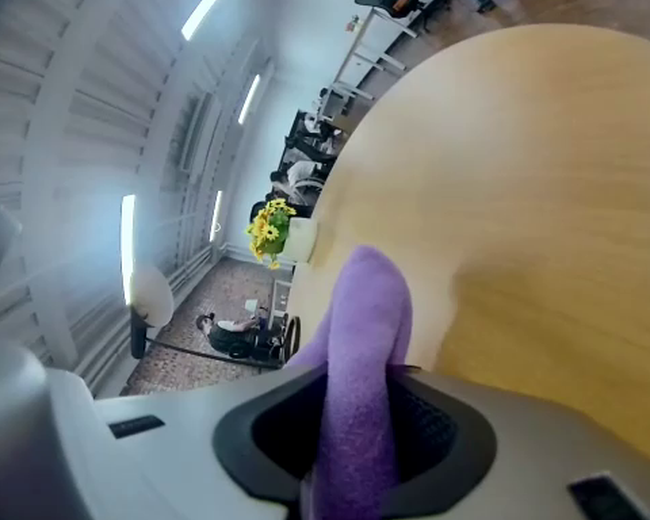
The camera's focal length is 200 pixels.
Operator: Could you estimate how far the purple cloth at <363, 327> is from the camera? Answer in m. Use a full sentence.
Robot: The z-distance from the camera to the purple cloth at <363, 327> is 0.096 m.
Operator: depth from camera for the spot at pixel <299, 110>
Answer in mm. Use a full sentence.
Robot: Looking through the camera, the spot at pixel <299, 110> is about 4440 mm away.
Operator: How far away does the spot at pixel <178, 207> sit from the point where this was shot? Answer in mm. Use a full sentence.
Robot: The spot at pixel <178, 207> is at a depth of 3510 mm.
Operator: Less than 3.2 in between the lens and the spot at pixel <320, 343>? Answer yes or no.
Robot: No.
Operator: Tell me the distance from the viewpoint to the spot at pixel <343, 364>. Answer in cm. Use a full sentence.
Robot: The depth of the spot at pixel <343, 364> is 8.8 cm.
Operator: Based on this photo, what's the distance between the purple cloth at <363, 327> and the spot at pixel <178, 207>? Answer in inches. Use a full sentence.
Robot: The direct distance between the purple cloth at <363, 327> and the spot at pixel <178, 207> works out to 179.2 in.
